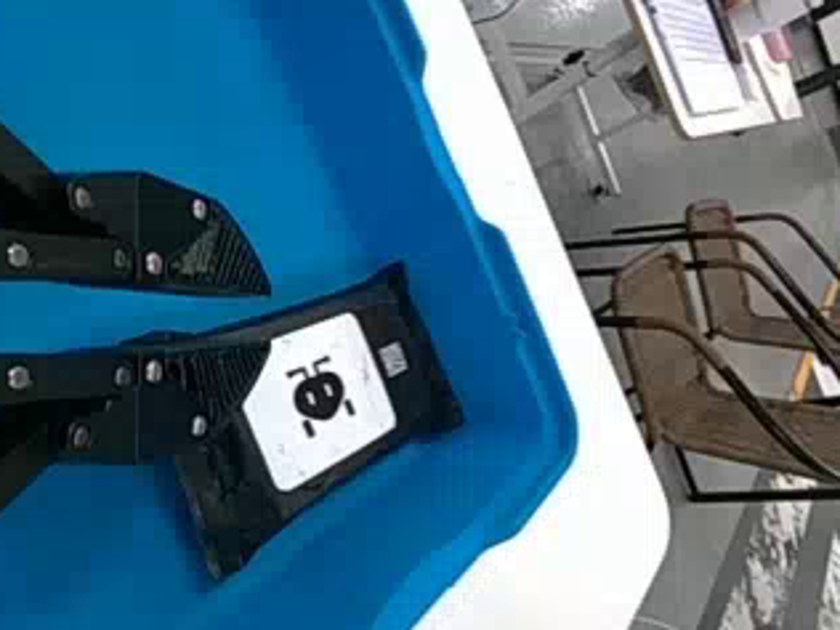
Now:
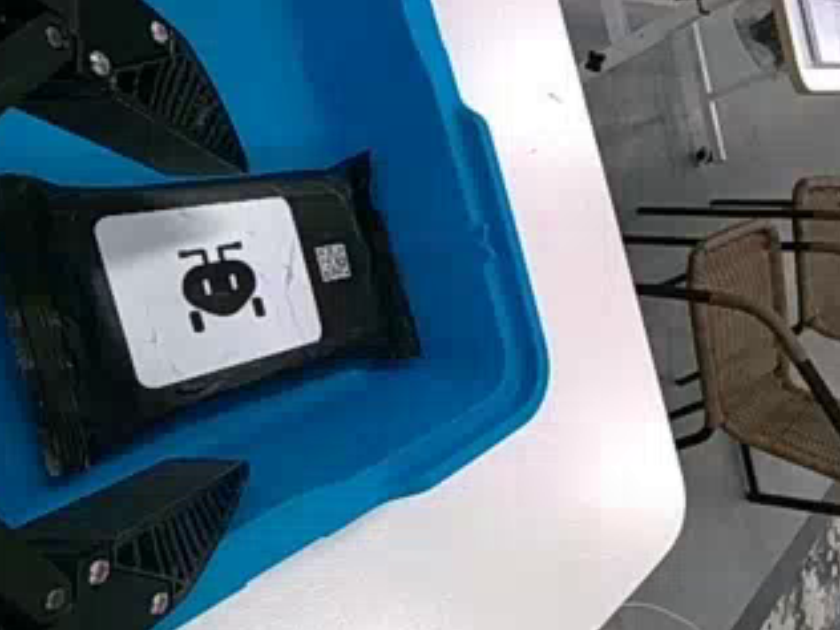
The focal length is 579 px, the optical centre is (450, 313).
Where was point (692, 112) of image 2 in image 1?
[584, 153]
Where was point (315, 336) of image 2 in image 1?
[391, 423]
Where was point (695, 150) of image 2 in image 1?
[592, 186]
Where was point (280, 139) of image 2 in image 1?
[325, 259]
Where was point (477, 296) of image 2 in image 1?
[512, 369]
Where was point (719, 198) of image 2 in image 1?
[619, 227]
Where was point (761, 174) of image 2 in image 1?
[652, 202]
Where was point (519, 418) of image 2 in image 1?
[565, 462]
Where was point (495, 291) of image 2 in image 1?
[527, 363]
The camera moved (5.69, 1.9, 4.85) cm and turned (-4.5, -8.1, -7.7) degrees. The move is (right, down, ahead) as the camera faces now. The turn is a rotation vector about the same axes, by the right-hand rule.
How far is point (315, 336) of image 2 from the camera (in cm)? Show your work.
Same point in image 1: (391, 423)
Lens distortion: small
Without the rotation = (391, 423) rotated by (4.5, 8.1, 7.7) degrees = (462, 373)
Shift in x = 462 - 315 = 147 px
Pixels from centre = 462 - 450 = 12 px
Depth = (focal length * move right - pixels from centre * move ahead) / shift = (579 * 5.69 - 12 * 4.85) / 147 = (3294.51 - 58.2) / 147 = 3236.31 / 147 = 22.0 cm
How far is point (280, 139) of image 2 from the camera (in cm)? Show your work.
Same point in image 1: (325, 259)
Lens distortion: small
Without the rotation = (325, 259) rotated by (4.5, 8.1, 7.7) degrees = (419, 203)
Shift in x = 419 - 280 = 139 px
Pixels from centre = 419 - 450 = -31 px
Depth = (focal length * move right - pixels from centre * move ahead) / shift = (579 * 5.69 - (-31) * 4.85) / 139 = (3294.51 - (-150.35)) / 139 = 3444.86 / 139 = 24.8 cm
